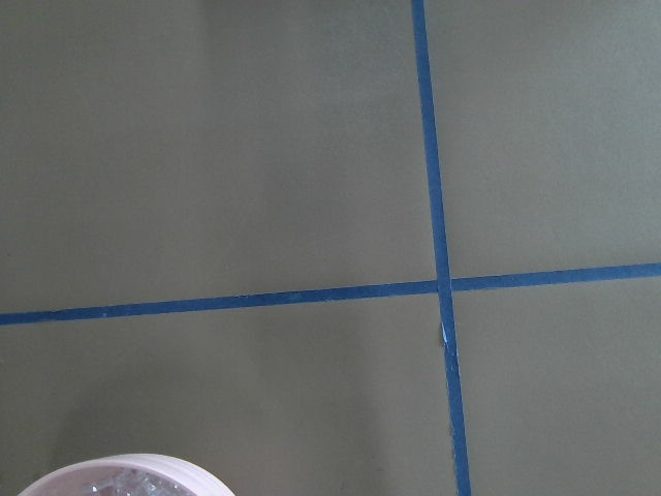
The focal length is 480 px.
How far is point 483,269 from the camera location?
37.8cm

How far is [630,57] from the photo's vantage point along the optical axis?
379 millimetres

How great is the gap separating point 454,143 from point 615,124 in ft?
0.41

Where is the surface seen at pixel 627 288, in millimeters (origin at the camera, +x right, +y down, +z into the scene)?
(225, 32, 363)

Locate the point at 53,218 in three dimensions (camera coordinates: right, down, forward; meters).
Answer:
(-0.250, -0.025, 0.428)

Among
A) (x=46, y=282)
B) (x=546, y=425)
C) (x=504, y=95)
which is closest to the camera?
(x=546, y=425)

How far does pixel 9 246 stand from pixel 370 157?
1.095 feet

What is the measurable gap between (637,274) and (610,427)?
11.7 centimetres

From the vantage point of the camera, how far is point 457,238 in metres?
0.38

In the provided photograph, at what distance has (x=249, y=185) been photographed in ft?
1.34

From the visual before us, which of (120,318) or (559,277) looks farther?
(120,318)

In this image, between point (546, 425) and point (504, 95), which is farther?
point (504, 95)

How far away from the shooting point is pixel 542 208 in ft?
1.24

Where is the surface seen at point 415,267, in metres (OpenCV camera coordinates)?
(0.068, 0.017, 0.384)

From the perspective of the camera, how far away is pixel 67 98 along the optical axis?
437 millimetres

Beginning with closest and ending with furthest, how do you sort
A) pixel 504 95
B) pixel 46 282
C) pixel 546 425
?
1. pixel 546 425
2. pixel 504 95
3. pixel 46 282

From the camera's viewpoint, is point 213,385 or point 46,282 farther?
point 46,282

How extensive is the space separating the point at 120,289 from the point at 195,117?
0.539ft

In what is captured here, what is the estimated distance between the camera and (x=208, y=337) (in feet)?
1.31

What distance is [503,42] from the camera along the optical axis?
1.287 ft

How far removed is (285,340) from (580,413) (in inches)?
9.18

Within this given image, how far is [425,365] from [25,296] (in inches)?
13.92

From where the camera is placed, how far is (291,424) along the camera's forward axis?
385 millimetres
